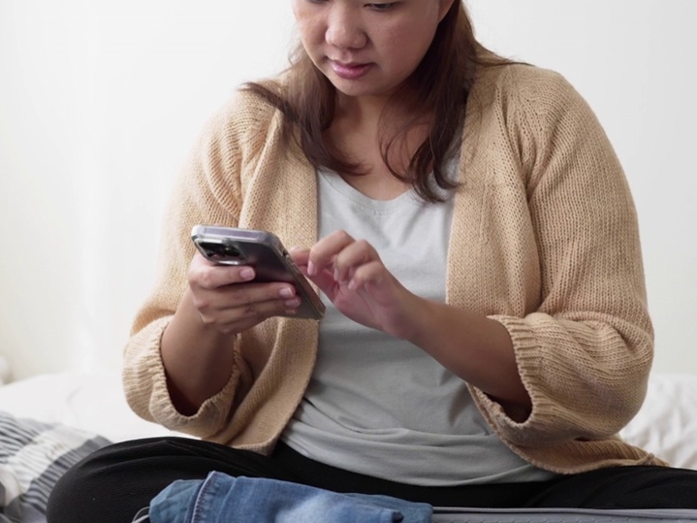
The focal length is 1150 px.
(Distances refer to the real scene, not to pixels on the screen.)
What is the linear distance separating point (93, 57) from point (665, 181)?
119cm

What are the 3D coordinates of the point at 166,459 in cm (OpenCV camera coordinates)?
(-17, 18, 105)

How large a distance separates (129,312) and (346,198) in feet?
4.26

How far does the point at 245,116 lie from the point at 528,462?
0.48 metres

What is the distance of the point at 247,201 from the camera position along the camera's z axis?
1.22 m

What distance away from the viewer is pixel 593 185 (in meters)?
1.18

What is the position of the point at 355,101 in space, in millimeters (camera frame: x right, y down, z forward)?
(7, -181, 1296)

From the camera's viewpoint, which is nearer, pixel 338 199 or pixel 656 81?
pixel 338 199

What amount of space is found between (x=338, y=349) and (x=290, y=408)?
0.08m

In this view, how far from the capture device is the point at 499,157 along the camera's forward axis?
1.19 meters

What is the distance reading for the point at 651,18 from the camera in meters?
2.13

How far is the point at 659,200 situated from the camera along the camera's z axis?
7.07 feet

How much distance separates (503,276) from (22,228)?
157 cm

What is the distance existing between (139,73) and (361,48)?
1363 mm

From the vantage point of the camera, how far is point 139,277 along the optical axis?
7.90ft

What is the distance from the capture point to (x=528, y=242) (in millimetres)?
1167

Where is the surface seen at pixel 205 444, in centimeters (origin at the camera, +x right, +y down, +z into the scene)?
(-14, 18, 111)

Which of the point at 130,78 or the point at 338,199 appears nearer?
the point at 338,199

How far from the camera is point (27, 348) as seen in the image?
2489 mm

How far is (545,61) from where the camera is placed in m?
2.19

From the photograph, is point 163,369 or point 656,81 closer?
point 163,369
